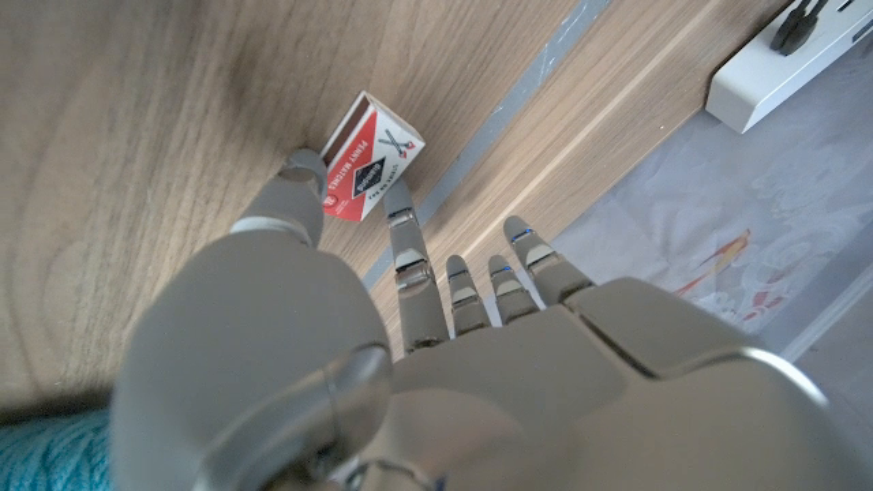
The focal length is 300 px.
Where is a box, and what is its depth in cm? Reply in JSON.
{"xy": [374, 145], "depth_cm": 13.5}
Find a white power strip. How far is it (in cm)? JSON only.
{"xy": [761, 75], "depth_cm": 25.3}
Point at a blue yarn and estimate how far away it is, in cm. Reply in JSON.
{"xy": [68, 464], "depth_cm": 15.0}
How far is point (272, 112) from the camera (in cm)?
11.5
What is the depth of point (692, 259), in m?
0.333
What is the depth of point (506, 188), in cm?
24.8
